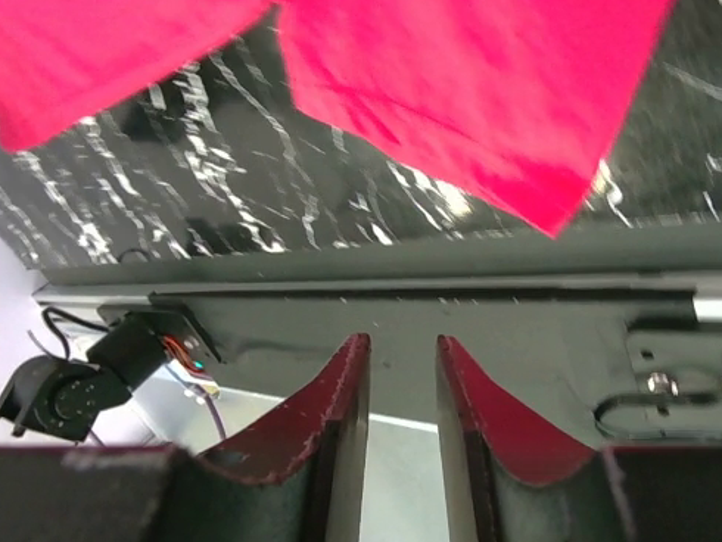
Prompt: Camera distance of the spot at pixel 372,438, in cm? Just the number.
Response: 51.6

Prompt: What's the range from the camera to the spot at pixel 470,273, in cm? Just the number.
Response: 32.7

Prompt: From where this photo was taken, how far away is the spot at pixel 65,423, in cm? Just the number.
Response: 54.8

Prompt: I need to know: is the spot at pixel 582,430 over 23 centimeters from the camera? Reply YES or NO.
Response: YES

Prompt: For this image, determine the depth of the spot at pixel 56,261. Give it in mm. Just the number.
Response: 702

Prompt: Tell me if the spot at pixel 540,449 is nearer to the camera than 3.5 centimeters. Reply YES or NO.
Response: NO

